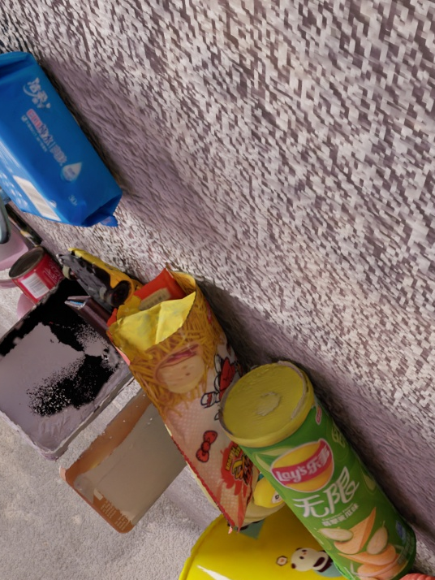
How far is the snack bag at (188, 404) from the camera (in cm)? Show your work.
Endpoints: (115, 310), (246, 524)
Physical span ≈ 19.9 cm
Span in pixels = √((246 - 115)² + (524 - 310)²) = 251 px
Focal length ≈ 740 px
Depth = focal length × physical span / span in pixels = 740 × 19.9 / 251 = 58.7 cm
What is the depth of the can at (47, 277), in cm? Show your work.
Endpoints: (23, 254), (105, 336)
Physical span ≈ 14.1 cm
Span in pixels = √((105 - 23)² + (336 - 254)²) = 116 px
Depth = focal length × physical span / span in pixels = 740 × 14.1 / 116 = 89.9 cm
